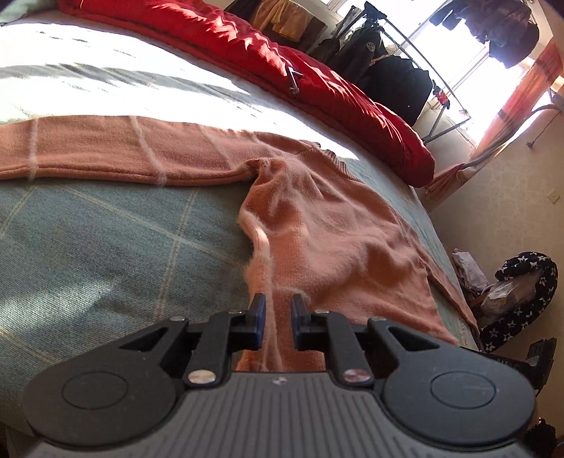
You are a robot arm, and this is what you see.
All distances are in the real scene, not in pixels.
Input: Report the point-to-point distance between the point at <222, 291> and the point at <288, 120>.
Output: Going straight from the point at <222, 291> to the point at <288, 120> covers 538 mm.
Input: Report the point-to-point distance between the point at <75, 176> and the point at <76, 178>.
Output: Going straight from the point at <75, 176> to the point at <76, 178> covers 4 mm.
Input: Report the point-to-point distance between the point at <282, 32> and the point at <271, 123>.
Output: Going straight from the point at <282, 32> to the point at <271, 123> covers 1357 mm.
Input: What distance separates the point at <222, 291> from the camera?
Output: The distance from the camera to the point at <222, 291> is 233 mm.
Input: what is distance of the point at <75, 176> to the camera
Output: Relative to the camera, the point at <75, 176> sits at a depth of 194 mm.
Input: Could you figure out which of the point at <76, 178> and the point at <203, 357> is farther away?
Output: Comparing the point at <76, 178> with the point at <203, 357>, the object at greater depth is the point at <76, 178>.
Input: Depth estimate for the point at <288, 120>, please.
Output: Relative to the camera, the point at <288, 120> sits at a depth of 633 mm.
